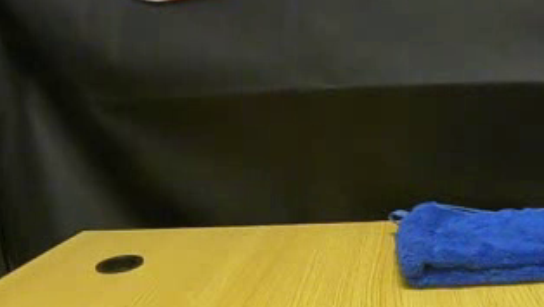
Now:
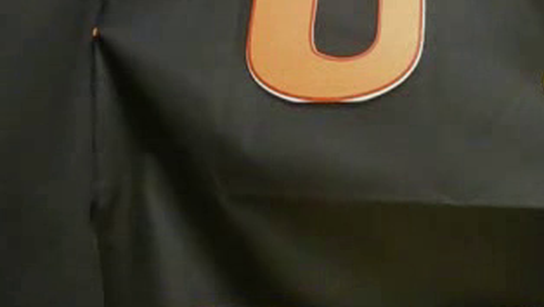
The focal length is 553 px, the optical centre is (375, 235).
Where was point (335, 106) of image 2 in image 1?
[198, 0]
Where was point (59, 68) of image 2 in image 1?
out of view
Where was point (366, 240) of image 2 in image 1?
[241, 140]
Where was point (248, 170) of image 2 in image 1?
[118, 80]
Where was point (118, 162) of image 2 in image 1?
[1, 91]
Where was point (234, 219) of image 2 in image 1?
[111, 133]
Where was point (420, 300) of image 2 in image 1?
[306, 202]
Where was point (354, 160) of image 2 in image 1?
[221, 55]
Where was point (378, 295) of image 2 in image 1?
[262, 199]
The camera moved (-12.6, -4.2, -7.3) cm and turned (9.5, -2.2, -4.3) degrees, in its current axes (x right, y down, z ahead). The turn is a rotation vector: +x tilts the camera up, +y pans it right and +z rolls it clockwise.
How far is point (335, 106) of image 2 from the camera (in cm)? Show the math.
Match in image 1: (198, 0)
Lens distortion: too large to triangulate
Depth by eye ≈ 78.1 cm
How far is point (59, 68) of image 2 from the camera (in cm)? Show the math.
Match in image 1: out of view, so can't triangulate
Depth by eye ≈ 74.8 cm
